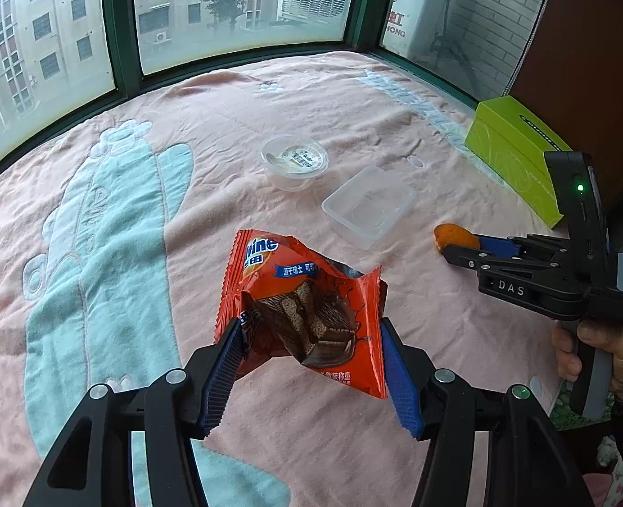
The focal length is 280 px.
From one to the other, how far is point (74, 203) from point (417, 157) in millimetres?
438

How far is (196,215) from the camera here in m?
0.23

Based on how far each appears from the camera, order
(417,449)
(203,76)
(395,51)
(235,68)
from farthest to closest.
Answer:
1. (395,51)
2. (235,68)
3. (203,76)
4. (417,449)

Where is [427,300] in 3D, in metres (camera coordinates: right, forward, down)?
(0.099, 0.219, 0.040)

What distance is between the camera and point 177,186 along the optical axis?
10.21 inches

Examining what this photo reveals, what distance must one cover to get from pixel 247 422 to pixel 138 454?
87 mm

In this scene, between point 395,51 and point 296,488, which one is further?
point 395,51

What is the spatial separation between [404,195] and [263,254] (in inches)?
8.22

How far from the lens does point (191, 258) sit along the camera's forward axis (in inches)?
8.46

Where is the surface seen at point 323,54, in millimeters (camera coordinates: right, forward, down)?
(31, 553, -486)

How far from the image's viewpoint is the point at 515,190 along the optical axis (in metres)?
0.34

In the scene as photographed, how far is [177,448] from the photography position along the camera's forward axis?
4.6cm

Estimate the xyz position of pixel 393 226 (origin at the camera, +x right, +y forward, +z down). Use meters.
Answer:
(0.080, 0.261, -0.027)

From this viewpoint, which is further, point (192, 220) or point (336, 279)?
point (192, 220)

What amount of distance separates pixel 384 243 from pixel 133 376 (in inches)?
9.29

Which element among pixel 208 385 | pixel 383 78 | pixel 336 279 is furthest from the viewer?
pixel 383 78

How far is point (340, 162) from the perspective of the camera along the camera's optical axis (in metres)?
0.30

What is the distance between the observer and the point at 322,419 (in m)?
0.16

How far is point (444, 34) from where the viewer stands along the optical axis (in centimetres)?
72.4

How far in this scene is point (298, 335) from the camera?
0.365 ft

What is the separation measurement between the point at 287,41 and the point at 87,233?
2.047ft

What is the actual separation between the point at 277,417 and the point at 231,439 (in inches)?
1.37

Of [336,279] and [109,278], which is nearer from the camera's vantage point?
[336,279]
